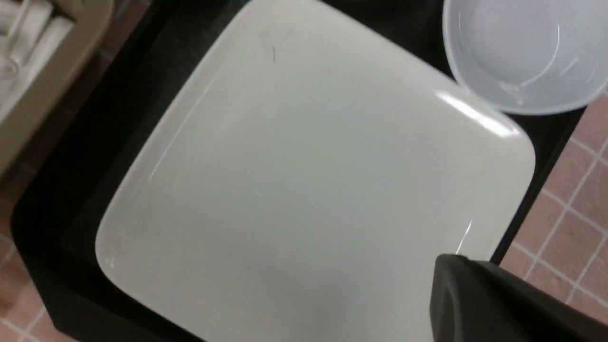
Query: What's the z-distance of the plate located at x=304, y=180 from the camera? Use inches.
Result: 11.8 in
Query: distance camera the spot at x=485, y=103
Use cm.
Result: 29.8 cm
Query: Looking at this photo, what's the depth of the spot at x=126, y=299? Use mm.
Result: 279 mm
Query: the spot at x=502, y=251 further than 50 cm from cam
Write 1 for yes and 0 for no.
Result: 0
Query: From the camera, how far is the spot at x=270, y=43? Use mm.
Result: 298 mm
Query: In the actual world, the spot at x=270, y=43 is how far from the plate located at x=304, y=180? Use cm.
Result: 9.8 cm
